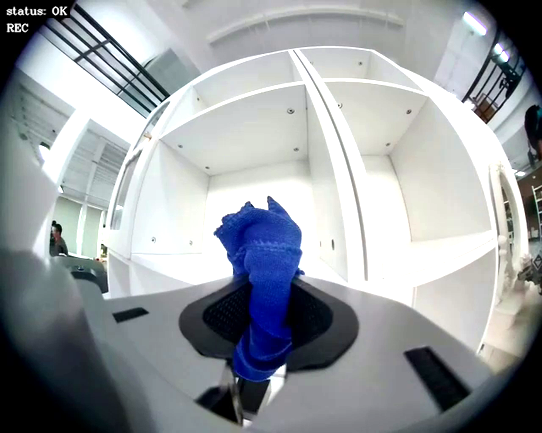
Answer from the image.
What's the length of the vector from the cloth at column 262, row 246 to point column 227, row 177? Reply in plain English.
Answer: Close to 43.8 centimeters.
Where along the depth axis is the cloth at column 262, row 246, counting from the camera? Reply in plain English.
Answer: Close to 8.5 centimeters.
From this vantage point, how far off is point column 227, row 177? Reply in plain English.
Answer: That's 46.2 centimeters.
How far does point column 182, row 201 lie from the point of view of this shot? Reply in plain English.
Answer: Maybe 35.9 centimeters.
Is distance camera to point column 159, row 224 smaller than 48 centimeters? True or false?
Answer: true
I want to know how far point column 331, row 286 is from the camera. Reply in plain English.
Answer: I'd say 7.6 centimeters.
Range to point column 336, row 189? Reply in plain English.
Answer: The camera is 11.8 centimeters from point column 336, row 189.
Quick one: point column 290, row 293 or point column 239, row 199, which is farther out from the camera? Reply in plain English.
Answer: Point column 239, row 199 is more distant.
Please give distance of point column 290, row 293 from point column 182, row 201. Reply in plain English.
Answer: Looks like 41.0 centimeters.
